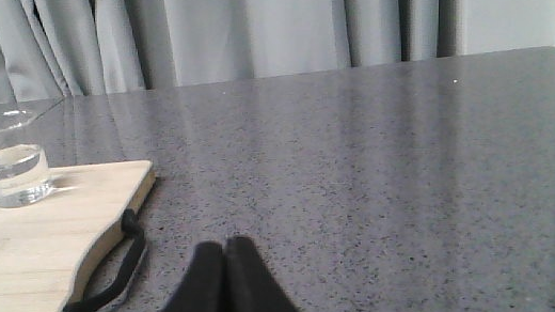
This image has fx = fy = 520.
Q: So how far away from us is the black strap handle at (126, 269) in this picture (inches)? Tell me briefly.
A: Approximately 11.4in.
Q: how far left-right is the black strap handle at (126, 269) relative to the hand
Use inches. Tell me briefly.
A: About 2.2in left, I think.
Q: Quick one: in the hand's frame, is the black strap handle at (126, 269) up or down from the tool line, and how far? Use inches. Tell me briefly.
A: You'd move 4.0in down.
